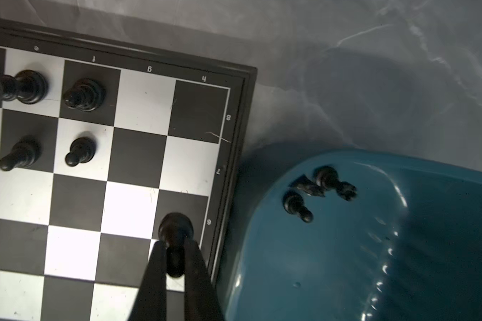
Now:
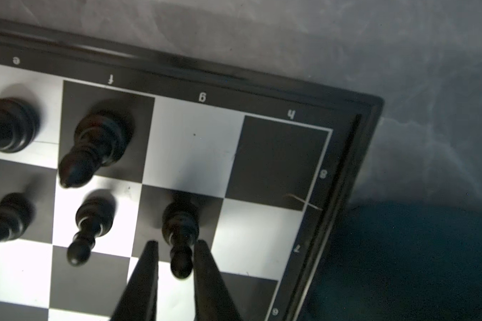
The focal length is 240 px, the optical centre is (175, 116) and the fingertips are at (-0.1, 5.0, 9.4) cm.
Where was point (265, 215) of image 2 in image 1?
[195, 147]
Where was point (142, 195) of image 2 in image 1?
[113, 135]
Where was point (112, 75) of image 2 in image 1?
[94, 56]
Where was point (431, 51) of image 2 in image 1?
[295, 44]
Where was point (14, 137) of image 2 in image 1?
[34, 91]
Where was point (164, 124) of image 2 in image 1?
[127, 87]
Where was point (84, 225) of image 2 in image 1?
[76, 149]
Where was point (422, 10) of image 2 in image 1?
[285, 20]
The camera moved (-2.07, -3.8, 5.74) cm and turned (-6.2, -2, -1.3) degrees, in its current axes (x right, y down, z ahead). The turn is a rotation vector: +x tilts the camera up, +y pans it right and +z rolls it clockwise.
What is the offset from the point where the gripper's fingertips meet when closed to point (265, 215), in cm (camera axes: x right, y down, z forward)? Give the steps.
Same point in image 1: (195, 147)
Lens distortion: small
Without the rotation = (195, 147) rotated by (6.2, 2, 1.3) degrees = (203, 121)
Disparity in y = 121 - 215 = -94 px
Pixels from centre = 121 - 116 = 5 px
Depth = (focal length · move down - pixels from centre · move ahead) / disparity = (240 · (-3.8) - 5 · 5.74) / (-94) = (-912 - 28.7) / (-94) = -940.7 / (-94) = 10.0 cm
Right of the camera ≈ 3.8 cm
Down from the camera ≈ 3.9 cm
From the fingertips = (right, down, depth) - fingertips = (3.8, 3.9, 10.0) - (-0.1, 5.0, 9.4) = (3.9, -1.1, 0.6) cm
Would closing now pinch that exact spot? maybe
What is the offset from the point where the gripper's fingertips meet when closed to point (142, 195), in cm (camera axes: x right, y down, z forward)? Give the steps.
Same point in image 1: (113, 135)
Lens distortion: small
Without the rotation = (113, 135) rotated by (6.2, 2, 1.3) degrees = (122, 108)
Disparity in y = 108 - 195 = -87 px
Pixels from centre = 108 - 116 = -8 px
Depth = (focal length · move down - pixels from centre · move ahead) / disparity = (240 · (-3.8) - (-8) · 5.74) / (-87) = (-912 - (-45.92)) / (-87) = -866.08 / (-87) = 10.0 cm
Right of the camera ≈ -1.4 cm
Down from the camera ≈ 3.1 cm
From the fingertips = (right, down, depth) - fingertips = (-1.4, 3.1, 10.0) - (-0.1, 5.0, 9.4) = (-1.3, -1.9, 0.6) cm
Would closing now pinch that exact spot? maybe
